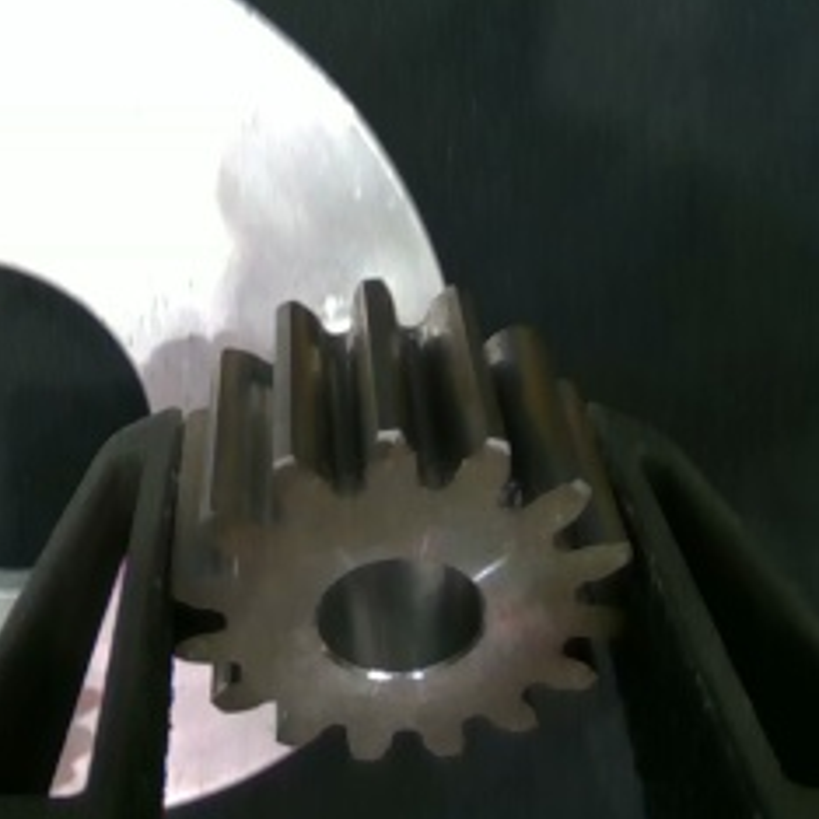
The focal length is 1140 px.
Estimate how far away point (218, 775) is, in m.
0.185
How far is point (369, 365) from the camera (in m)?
0.101
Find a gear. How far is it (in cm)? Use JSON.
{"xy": [386, 579], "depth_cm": 10.6}
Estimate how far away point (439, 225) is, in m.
0.153
